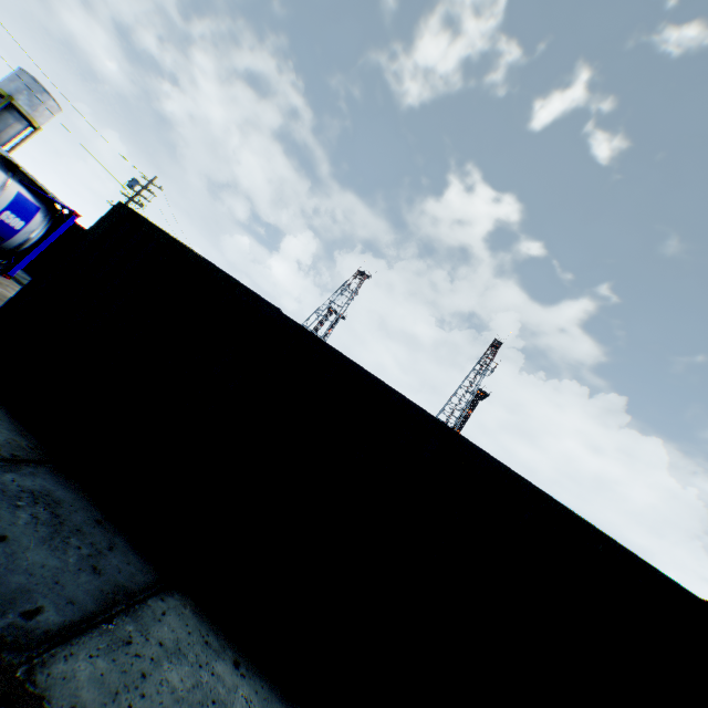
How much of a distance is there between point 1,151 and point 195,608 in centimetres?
1361

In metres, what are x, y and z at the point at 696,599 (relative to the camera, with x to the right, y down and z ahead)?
(3.32, 2.38, 3.44)

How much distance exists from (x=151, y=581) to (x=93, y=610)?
75 cm

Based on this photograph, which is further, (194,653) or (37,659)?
(194,653)

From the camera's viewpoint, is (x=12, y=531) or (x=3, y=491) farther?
(x=3, y=491)

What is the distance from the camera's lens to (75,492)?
385cm

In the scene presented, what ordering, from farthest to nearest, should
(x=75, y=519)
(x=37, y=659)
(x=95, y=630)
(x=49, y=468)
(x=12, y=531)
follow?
(x=49, y=468) → (x=75, y=519) → (x=12, y=531) → (x=95, y=630) → (x=37, y=659)

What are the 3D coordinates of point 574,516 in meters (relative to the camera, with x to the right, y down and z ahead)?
(2.32, 1.70, 3.72)

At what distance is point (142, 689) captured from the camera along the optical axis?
241 cm

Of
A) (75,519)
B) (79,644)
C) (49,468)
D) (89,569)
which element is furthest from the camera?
(49,468)

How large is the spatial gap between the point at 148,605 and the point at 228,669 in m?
0.89

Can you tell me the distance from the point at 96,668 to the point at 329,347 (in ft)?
10.9

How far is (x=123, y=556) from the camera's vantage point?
3.46 m

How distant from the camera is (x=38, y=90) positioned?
34.9 m

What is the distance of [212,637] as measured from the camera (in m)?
3.31

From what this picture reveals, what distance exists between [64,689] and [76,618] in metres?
0.54

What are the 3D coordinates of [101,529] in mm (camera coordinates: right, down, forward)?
(-2568, 1781, 3596)

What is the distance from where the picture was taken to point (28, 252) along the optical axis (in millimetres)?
11461

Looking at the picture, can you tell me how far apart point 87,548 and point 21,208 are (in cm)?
1229

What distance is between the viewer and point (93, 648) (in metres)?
2.43

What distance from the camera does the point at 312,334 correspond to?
4.55 meters

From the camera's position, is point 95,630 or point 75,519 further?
point 75,519

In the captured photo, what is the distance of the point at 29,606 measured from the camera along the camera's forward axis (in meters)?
2.39
